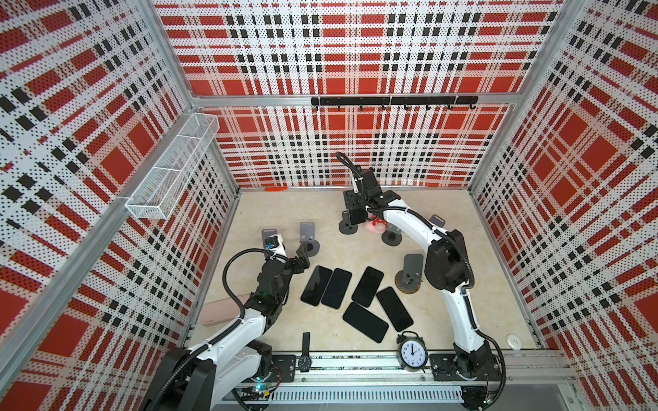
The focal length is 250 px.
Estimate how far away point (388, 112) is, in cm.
97.9
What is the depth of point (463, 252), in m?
0.60
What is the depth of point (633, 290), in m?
0.58
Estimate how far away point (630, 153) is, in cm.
58.3
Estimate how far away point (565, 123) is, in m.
0.76
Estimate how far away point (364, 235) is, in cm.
105.9
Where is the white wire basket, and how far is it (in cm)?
(155, 196), 69.5 cm
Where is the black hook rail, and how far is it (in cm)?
(338, 101), 89.4 cm
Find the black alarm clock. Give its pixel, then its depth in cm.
(411, 351), 75.6 cm
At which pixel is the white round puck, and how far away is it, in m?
(512, 340), 0.793 m
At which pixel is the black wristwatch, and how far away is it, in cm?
(305, 361), 76.0 cm
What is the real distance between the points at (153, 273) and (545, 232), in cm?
123.9
